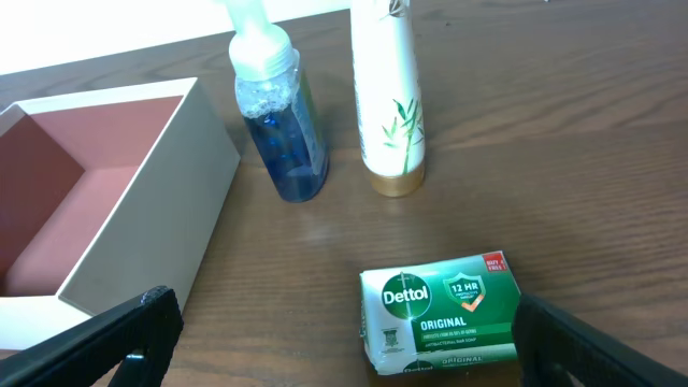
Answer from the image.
Right now, the soap box at pixel [438, 310] is 4.5 in from the gripper tips.
